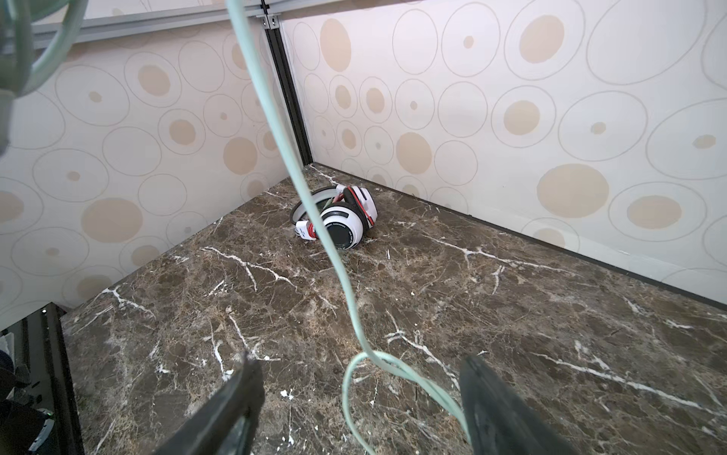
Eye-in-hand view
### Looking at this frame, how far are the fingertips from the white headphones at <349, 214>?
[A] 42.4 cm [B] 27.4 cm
[A]

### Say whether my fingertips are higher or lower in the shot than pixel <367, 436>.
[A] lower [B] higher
[B]

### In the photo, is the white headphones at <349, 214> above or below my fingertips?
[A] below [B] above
[B]

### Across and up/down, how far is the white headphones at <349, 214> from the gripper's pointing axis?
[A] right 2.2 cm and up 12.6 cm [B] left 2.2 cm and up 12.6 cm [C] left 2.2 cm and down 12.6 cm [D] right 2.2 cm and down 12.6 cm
[C]

